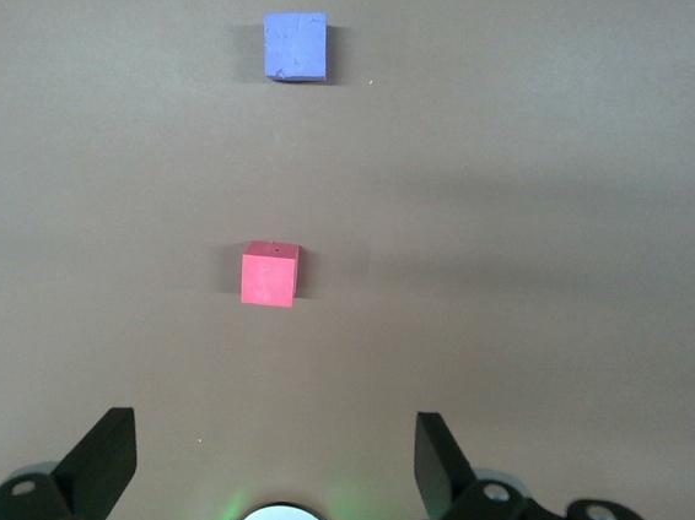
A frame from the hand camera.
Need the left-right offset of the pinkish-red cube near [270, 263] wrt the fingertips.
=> Left: 3.0 centimeters
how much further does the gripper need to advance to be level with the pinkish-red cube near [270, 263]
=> 37.6 centimeters
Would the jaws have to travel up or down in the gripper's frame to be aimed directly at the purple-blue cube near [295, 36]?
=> Up
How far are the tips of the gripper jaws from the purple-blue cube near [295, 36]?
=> 41.5 centimeters
